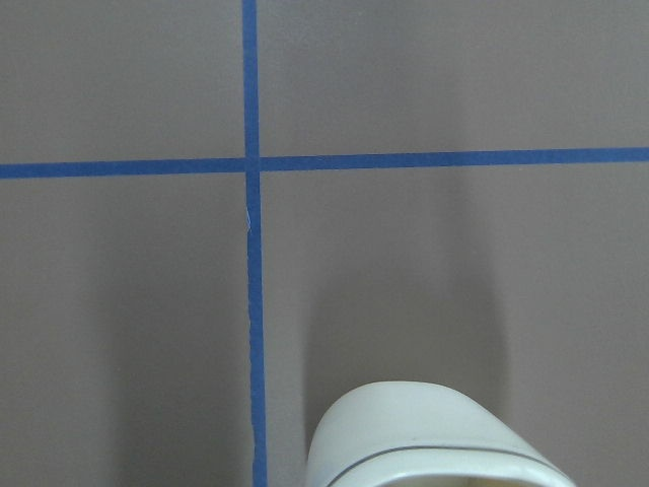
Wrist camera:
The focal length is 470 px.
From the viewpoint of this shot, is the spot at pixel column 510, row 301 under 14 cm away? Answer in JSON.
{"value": false}
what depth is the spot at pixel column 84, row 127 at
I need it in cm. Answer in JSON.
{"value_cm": 32.8}
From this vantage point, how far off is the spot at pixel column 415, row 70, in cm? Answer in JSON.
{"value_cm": 33.1}
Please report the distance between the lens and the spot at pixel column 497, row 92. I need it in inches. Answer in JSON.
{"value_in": 13.1}
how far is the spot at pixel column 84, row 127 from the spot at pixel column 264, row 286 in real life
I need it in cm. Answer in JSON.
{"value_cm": 16.8}
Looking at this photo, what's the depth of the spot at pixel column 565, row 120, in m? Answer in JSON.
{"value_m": 0.333}
